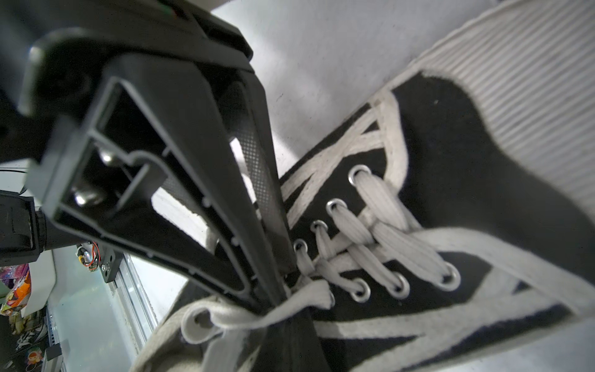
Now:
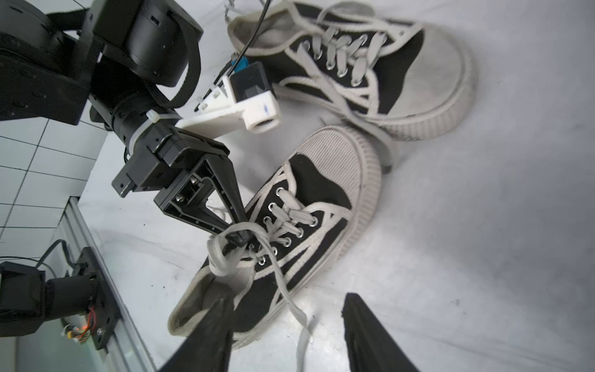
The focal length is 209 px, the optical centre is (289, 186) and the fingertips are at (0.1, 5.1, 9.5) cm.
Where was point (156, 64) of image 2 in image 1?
out of view
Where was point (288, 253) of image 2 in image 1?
[356, 320]
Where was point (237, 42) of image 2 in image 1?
out of view
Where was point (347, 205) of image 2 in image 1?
[586, 273]
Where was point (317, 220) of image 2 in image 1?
[459, 279]
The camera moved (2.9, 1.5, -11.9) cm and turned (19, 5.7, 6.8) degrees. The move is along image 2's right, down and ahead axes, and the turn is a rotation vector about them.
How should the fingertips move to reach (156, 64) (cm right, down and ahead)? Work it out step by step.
In image 1: out of view, so can't triangulate
Depth ~ 17.4 cm
Right of the camera ~ -11.2 cm
Down from the camera ~ -9.4 cm
From the fingertips = (right, down, depth) - fingertips = (-11.2, -9.4, 17.4) - (0.1, 5.1, 9.5) = (-11.3, -14.5, 7.9) cm
If I closed now, would that point be between the fingertips? no
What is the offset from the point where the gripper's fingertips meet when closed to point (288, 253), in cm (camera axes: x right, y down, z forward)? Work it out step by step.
In image 1: (356, 320)
Lens distortion: small
Without the rotation = (356, 320) rotated by (-19, -5.7, -6.8) degrees = (376, 429)
Shift in y = 429 - 253 = 176 px
Pixels from centre = 429 - 186 = 243 px
Depth = (focal length * move down - pixels from centre * move ahead) / shift = (209 * 1.5 - 243 * (-11.9)) / 176 = (313.5 - (-2891.7)) / 176 = 3205.2 / 176 = 18.2 cm
Right of the camera ~ -0.1 cm
Down from the camera ~ 5.5 cm
From the fingertips = (right, down, depth) - fingertips = (-0.1, 5.5, 18.2) - (0.1, 5.1, 9.5) = (-0.2, 0.4, 8.7) cm
If I closed now, would that point be between the fingertips? no
